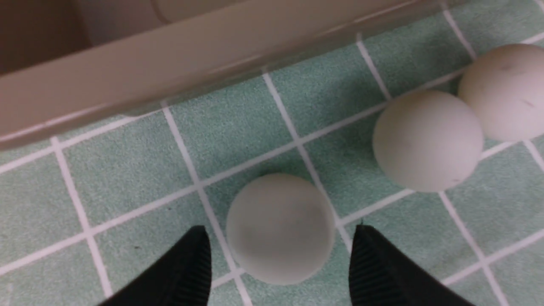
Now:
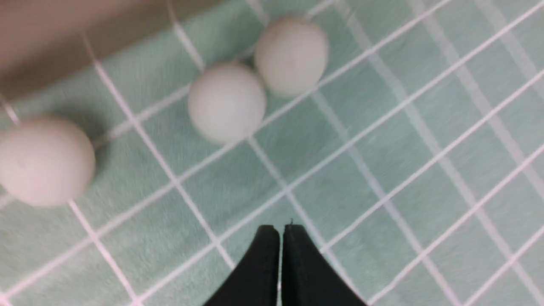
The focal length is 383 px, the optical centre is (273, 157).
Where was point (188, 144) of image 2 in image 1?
[359, 182]
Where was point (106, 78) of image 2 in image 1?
[275, 93]
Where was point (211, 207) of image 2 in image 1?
hidden
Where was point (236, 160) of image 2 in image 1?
[417, 212]
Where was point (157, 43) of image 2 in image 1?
[335, 60]
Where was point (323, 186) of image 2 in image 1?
[533, 266]
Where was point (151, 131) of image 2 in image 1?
[316, 156]
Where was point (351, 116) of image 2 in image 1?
out of view
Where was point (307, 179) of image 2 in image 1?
[512, 253]
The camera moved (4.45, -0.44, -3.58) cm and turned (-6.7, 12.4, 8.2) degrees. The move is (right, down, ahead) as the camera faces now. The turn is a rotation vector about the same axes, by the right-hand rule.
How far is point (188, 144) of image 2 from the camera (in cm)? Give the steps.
In image 1: (359, 182)
Lens distortion: small
Corrected for the turn = (359, 182) rotated by (6.7, -12.4, -8.2) degrees = (274, 131)
Disparity in x = 274 - 188 = 86 px
Pixels from centre = 274 - 273 = 1 px
Depth = (focal length × move right - pixels from centre × move ahead) / disparity = (383 × 4.45 - 1 × (-3.58)) / 86 = (1704.35 - (-3.58)) / 86 = 1707.93 / 86 = 19.9 cm
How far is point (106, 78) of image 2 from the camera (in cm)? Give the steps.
In image 1: (275, 93)
Lens distortion: small
Corrected for the turn = (275, 93) rotated by (6.7, -12.4, -8.2) degrees = (177, 50)
Disparity in x = 177 - 106 = 71 px
Pixels from centre = 177 - 273 = -96 px
Depth = (focal length × move right - pixels from centre × move ahead) / disparity = (383 × 4.45 - (-96) × (-3.58)) / 71 = (1704.35 - 343.68) / 71 = 1360.67 / 71 = 19.2 cm
